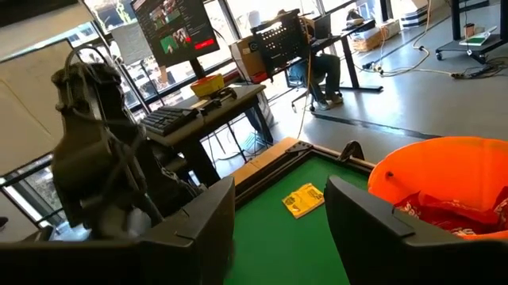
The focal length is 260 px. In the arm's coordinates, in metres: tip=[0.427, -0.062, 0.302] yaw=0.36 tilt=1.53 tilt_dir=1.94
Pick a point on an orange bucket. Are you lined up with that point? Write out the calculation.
Orange bucket: pixel (452, 167)
Going straight down, the gripper lands: below the image
Error right in the image ≈ 0.201 m
Error up in the image ≈ 0.222 m
Image right, in the arm's axes = (cos(yaw), sin(yaw)) = (cos(0.36), sin(0.36)) = (0.936, 0.352)
Image up, in the arm's axes = (-sin(yaw), cos(yaw)) = (-0.352, 0.936)
Move = error right × image right + error up × image up = 0.201 × (0.936, 0.352) + 0.222 × (-0.352, 0.936) = (0.110, 0.279) m
New position = tip + move = (0.427, -0.062) + (0.110, 0.279) = (0.537, 0.217) m
Distance to move = √(0.110² + 0.279²) = 0.300 m
Lined up (within 0.02 m)? 0.300 ≥ 0.02, so no
